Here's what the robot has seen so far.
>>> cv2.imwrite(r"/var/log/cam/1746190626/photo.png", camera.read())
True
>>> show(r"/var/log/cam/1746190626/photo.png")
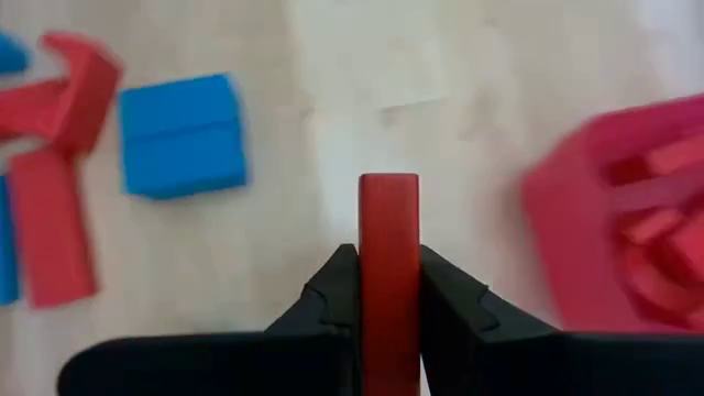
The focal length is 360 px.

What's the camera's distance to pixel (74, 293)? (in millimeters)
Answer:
The scene depth at pixel (74, 293) is 192 mm.
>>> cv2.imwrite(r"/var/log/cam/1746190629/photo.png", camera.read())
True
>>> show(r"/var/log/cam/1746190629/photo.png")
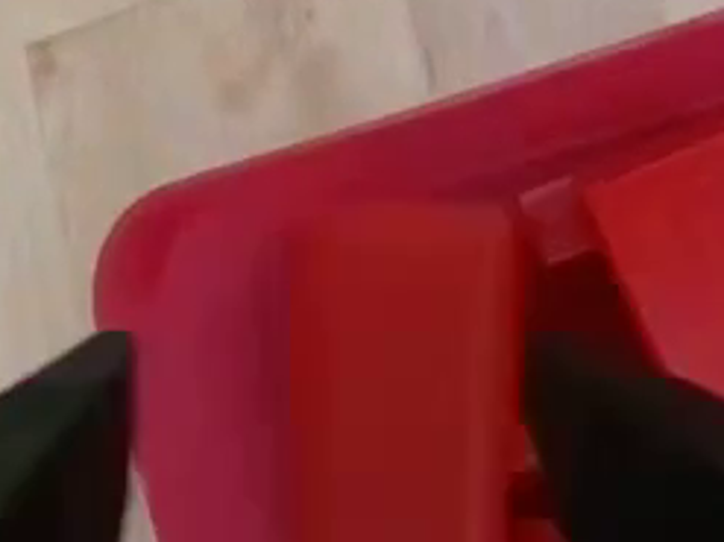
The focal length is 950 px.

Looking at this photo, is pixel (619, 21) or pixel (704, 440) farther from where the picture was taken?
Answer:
Of pixel (619, 21) and pixel (704, 440), the camera is farther from pixel (619, 21).
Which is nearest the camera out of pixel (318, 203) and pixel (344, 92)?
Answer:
Comparing how far pixel (318, 203) and pixel (344, 92) are from the camera, the nearer is pixel (318, 203).
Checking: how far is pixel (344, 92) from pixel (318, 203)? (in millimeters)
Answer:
Measured in 3D, the distance from pixel (344, 92) to pixel (318, 203) is 61 mm.
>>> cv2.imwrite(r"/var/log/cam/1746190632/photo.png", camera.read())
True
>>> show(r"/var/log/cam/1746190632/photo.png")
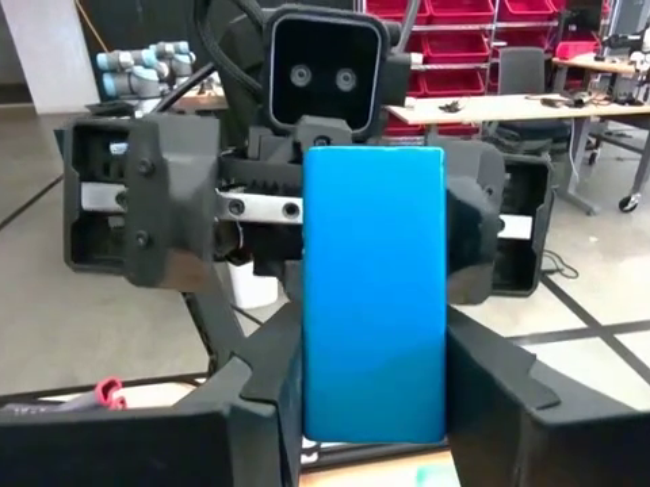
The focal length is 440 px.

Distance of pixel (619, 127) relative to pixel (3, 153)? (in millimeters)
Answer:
The direct distance between pixel (3, 153) and pixel (619, 127) works out to 6243 mm.
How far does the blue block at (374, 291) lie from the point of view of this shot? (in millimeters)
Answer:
Relative to the camera, the blue block at (374, 291) sits at a depth of 88 mm.
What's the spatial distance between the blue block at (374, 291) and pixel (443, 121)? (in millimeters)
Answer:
As the crow flies, the blue block at (374, 291) to pixel (443, 121) is 2897 mm.
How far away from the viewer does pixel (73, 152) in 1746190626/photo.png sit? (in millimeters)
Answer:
Measured from the camera, pixel (73, 152) in 1746190626/photo.png is 212 mm away.
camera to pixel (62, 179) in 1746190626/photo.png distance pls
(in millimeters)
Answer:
The estimated depth of pixel (62, 179) in 1746190626/photo.png from the camera is 205 mm.
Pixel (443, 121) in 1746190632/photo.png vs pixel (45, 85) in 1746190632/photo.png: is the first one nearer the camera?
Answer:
yes
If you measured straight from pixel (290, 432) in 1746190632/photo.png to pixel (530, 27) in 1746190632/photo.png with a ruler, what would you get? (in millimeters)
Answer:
The Euclidean distance from pixel (290, 432) in 1746190632/photo.png to pixel (530, 27) in 1746190632/photo.png measures 4883 mm.
